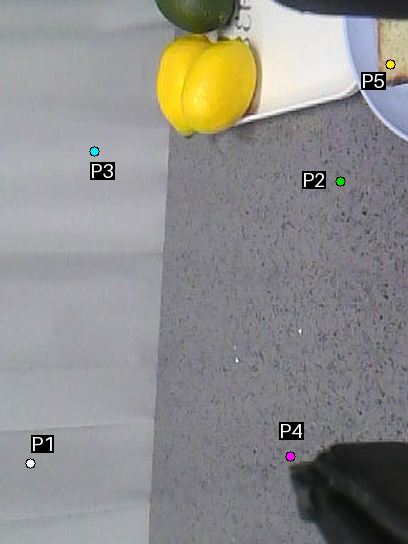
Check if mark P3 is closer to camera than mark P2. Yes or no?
no
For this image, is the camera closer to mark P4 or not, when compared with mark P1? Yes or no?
yes
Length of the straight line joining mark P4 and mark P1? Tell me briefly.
The distance separating mark P4 and mark P1 is roughly 30.8 centimetres.
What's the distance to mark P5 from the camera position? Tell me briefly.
The distance between the lens and mark P5 is 37.6 centimetres.
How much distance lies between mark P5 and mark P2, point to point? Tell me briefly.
Mark P5 and mark P2 are 11.4 centimetres apart.
